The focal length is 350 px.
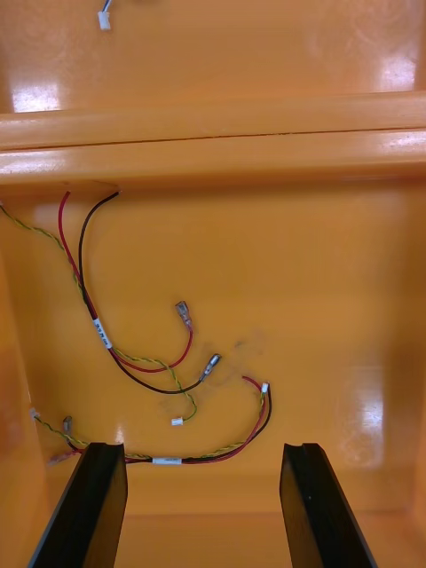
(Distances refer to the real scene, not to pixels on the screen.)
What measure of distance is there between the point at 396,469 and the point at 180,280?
230 mm

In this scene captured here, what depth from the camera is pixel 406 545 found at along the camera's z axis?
0.879 ft

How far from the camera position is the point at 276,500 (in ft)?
0.94

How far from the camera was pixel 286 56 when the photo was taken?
205 millimetres

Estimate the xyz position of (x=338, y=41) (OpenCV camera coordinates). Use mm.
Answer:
(78, -142, 203)

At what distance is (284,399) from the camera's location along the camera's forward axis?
0.26 meters

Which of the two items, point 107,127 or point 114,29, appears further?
point 114,29

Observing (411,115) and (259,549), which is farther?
(259,549)

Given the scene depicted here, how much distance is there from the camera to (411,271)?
0.23 metres

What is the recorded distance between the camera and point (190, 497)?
0.28 m

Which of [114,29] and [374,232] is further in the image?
[374,232]

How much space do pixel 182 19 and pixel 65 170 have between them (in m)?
0.12

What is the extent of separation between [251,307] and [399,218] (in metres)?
0.11

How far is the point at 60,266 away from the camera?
0.24 meters

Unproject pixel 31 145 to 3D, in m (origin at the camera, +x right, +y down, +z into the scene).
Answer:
(-0.080, -0.064, 0.160)

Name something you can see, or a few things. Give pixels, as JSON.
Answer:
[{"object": "white cable labels", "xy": [100, 335]}]

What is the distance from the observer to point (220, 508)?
28.8cm

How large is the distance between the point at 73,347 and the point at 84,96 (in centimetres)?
16.8
